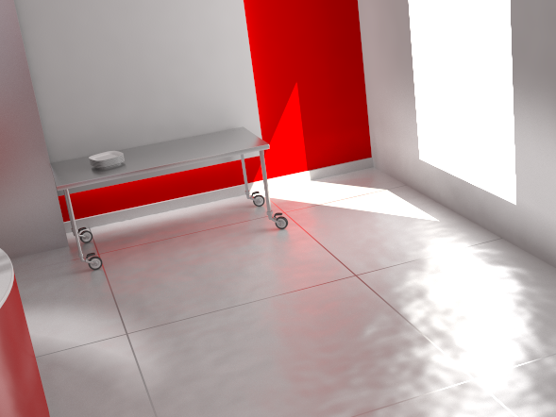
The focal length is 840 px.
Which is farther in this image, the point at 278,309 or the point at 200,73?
the point at 200,73

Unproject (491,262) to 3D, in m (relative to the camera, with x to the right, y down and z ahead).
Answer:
(1.39, 0.35, 5.37)

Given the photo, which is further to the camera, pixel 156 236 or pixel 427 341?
pixel 156 236

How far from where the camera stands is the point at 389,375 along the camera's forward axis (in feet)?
13.9

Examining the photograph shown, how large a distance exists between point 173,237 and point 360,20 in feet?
8.28

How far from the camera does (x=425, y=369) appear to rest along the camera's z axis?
4.24m

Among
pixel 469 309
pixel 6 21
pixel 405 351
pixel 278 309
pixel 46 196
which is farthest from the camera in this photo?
pixel 46 196

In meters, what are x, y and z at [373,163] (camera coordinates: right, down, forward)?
(0.88, -0.42, 7.72)

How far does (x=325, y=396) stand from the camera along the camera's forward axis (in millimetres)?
4124

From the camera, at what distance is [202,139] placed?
665 cm

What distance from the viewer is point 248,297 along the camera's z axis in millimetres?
5350

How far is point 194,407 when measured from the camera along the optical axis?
165 inches

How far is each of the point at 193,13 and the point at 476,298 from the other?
3.22 m

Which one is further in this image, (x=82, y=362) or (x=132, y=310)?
(x=132, y=310)

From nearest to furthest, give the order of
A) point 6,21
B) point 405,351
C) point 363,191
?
point 405,351 → point 6,21 → point 363,191

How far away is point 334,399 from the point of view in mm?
4088

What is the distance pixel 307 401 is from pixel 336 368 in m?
0.33

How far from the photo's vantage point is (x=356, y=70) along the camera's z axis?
744 cm

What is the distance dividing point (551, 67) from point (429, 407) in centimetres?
214

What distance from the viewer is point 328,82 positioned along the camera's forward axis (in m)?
7.39

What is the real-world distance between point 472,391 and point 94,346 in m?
2.24

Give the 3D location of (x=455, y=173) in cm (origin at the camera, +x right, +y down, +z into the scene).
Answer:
(134, -27, 628)

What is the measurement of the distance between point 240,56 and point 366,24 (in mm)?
1198
